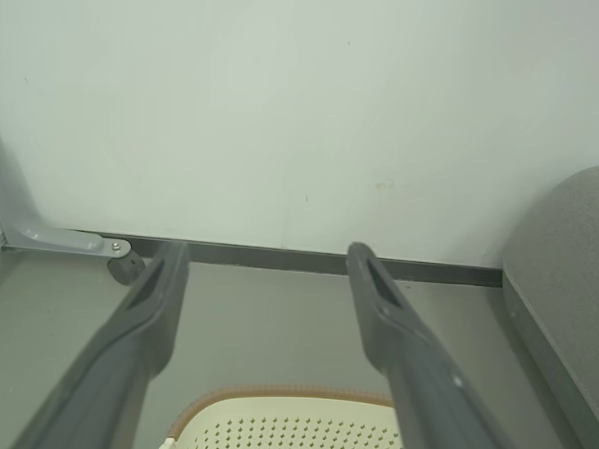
Input: What distance separates the point at [5, 107] from the floor at [264, 328]? (Unit: centimeters) Digits only.
Output: 53.5
Input: How far into the scene is the point at [219, 91], counting from the camera? (Unit: centimeters) Digits only.
Output: 58.1
Input: Where along the depth axis is the floor at [264, 328], counting from the camera? (Unit: centimeters) Digits only.
Output: 66.3
Input: Less than 100cm from the camera: is that where the point at [322, 292] is? True or false?
Output: true
Input: how far away is the point at [236, 376] from the camera in this shot
(Unit: centimeters) Digits only.
Output: 58.3
Input: Could you work out the distance between the point at [322, 292] and the point at [122, 22]? (Unit: centimeters) Digits only.
Output: 54.3
